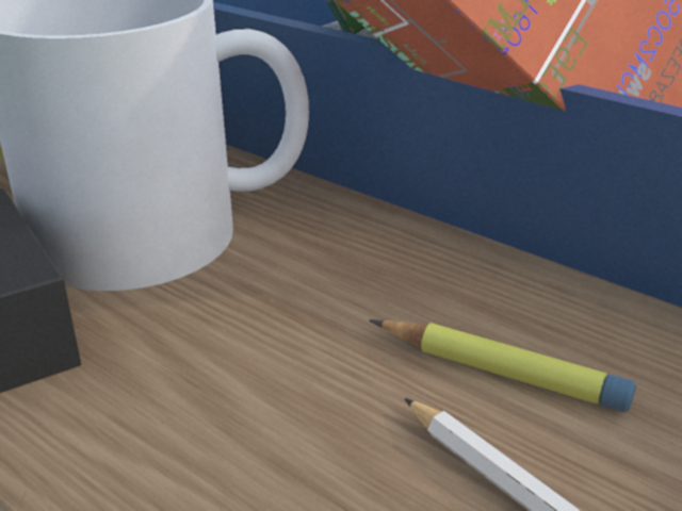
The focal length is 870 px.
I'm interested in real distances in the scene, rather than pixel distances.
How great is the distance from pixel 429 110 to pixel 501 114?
3.6 cm

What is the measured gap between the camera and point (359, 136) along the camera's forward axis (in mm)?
412

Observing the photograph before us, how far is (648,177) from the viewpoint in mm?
323

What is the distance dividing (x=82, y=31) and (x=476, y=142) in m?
0.180

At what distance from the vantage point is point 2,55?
0.311 meters

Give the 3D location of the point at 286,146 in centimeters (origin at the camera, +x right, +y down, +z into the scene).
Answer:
(-2.4, -4.7, 37.5)

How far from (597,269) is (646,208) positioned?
37mm

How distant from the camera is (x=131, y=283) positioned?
1.156 feet

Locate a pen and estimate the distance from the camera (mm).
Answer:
(517, 363), 293 mm

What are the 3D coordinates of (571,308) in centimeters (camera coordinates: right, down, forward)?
(8.9, 2.0, 33.7)

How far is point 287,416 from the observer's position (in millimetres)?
285

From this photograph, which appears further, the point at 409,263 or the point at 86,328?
the point at 409,263

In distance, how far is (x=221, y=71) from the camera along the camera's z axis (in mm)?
459

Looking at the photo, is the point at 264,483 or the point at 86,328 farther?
the point at 86,328

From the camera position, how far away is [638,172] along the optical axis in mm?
325

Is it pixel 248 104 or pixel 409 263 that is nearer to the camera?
pixel 409 263

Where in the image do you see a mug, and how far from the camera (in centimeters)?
[129, 133], 32.2 centimeters

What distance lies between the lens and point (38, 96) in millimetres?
313

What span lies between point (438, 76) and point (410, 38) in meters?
0.024
